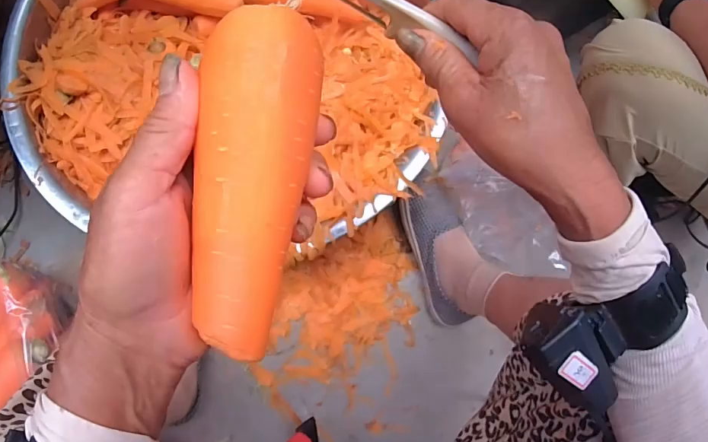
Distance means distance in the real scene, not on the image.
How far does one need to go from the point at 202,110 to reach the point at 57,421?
13.5 cm

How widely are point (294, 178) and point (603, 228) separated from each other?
5.45 inches

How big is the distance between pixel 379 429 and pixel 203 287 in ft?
1.873

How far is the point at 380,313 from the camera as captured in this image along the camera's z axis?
0.668 meters

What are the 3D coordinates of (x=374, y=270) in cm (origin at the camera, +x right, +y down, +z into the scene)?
(2.8, 7.0, 65.7)

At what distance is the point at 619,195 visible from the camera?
0.192 meters

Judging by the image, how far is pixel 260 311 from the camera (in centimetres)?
16.7

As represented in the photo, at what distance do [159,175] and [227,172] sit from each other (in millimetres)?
24

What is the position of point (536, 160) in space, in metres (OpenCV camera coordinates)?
(0.080, -0.029, 0.195)

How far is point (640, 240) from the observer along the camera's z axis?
0.630 feet

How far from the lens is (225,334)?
0.162 m

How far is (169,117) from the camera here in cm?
15.6

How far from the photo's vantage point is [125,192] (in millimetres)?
145

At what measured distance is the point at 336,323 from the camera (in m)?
0.644

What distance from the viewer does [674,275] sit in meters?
0.198

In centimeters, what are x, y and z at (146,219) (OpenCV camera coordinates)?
(-6.9, -0.2, 14.6)
